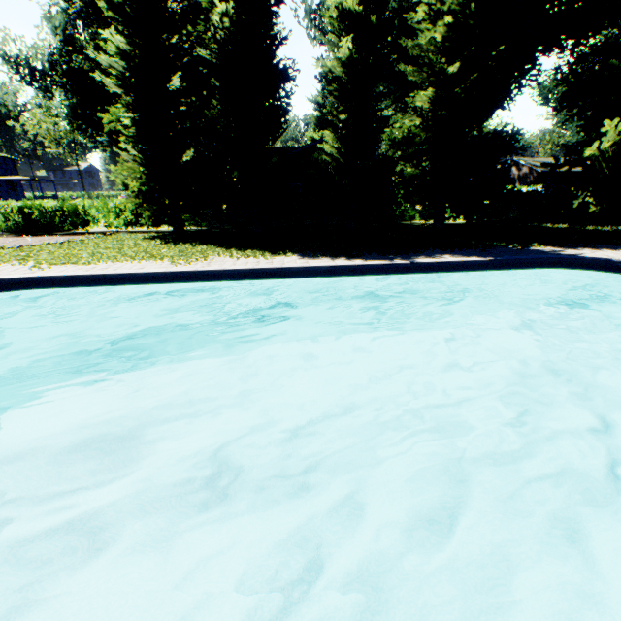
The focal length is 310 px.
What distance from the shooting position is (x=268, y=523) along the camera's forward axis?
471 centimetres

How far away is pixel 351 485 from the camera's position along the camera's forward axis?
17.1ft

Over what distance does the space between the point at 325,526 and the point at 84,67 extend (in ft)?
120

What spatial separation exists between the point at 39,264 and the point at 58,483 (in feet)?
25.1

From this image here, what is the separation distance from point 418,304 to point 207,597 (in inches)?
348

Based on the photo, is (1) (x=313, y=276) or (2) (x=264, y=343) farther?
(2) (x=264, y=343)

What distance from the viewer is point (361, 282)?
9.73 m

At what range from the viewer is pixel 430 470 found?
5.38m

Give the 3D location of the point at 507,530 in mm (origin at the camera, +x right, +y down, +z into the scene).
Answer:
(2790, 3105, 4387)

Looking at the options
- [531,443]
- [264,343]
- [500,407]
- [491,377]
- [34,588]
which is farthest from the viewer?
[264,343]

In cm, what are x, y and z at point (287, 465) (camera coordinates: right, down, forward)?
(-42, 283, 568)

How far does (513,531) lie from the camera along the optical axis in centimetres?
437

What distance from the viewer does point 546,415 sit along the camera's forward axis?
6383 millimetres

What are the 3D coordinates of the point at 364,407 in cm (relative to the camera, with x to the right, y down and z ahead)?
(122, 218, 702)

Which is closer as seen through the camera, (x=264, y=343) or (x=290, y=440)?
(x=290, y=440)

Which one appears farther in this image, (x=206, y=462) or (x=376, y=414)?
(x=376, y=414)

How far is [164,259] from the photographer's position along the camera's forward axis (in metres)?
10.4

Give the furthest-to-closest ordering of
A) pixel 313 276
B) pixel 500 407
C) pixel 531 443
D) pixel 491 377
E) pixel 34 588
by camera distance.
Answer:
1. pixel 313 276
2. pixel 491 377
3. pixel 500 407
4. pixel 531 443
5. pixel 34 588

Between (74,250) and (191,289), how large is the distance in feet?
21.6

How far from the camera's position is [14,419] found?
7473 millimetres

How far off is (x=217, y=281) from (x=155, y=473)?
5220 millimetres

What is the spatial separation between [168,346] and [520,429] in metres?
9.46

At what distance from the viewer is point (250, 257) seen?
35.3ft
